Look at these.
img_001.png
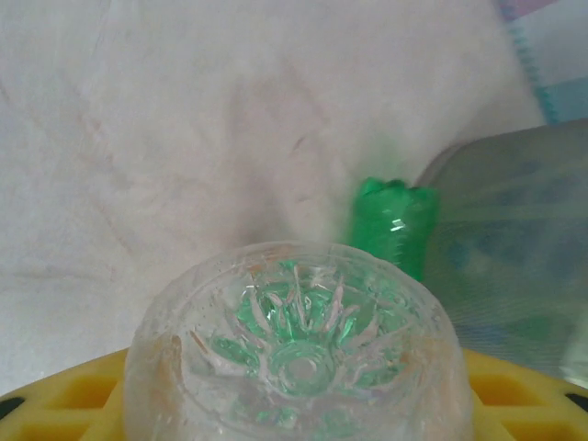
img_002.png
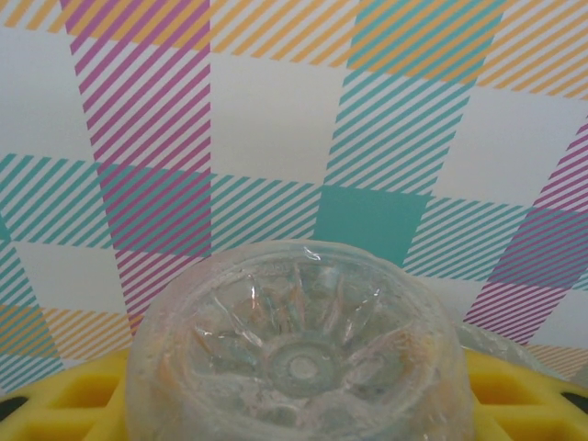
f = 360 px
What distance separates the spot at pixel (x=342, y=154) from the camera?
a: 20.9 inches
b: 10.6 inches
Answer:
b
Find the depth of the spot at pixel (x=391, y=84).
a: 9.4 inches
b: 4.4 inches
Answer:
a
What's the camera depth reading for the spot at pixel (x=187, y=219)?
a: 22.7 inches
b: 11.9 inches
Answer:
b
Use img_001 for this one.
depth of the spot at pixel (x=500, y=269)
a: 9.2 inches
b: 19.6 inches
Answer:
a
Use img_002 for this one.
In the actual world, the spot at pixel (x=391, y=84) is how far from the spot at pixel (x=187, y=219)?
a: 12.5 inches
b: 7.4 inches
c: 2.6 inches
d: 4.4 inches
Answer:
b
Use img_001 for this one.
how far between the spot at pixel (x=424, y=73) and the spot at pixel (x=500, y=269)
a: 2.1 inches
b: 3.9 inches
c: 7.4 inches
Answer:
c
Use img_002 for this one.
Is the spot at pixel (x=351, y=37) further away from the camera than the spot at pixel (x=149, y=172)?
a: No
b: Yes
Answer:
a
